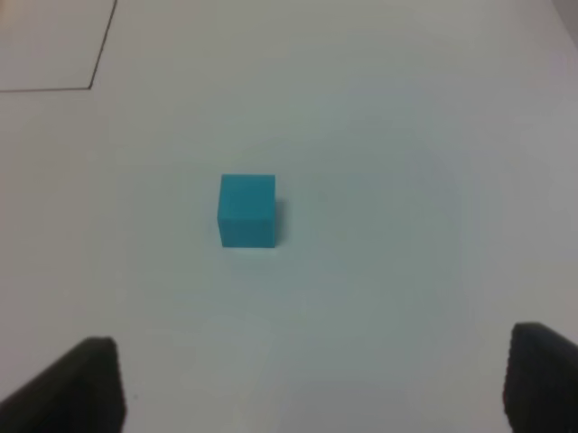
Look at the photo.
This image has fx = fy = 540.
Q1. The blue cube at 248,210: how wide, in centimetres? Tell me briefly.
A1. The blue cube at 248,210: about 3.8 cm.

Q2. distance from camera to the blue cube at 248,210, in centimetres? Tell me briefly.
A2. About 35.8 cm from the camera.

